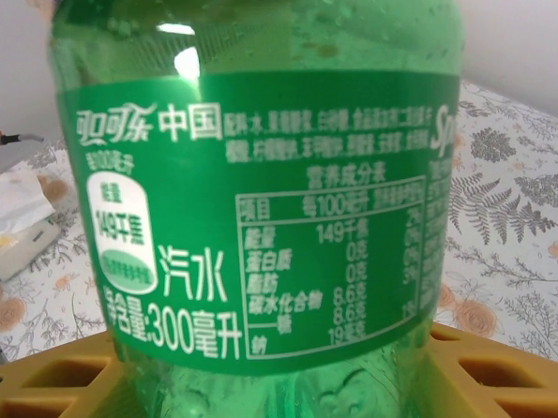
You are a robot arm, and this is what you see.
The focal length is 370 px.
Camera distance of point (518, 234)?
16.7 in
Camera distance of point (397, 291)?
2.4 in
Camera distance of point (53, 288)?
17.9 in
Camera distance of point (283, 230)?
2.0 in
Camera distance of point (545, 121)?
20.1 in
Camera distance of point (9, 291)?
18.1 in
How far is point (47, 118) from me, looking through this camera?
25.8 in
What is the distance between point (283, 230) and point (545, 121), measured point to point?
23.9 in
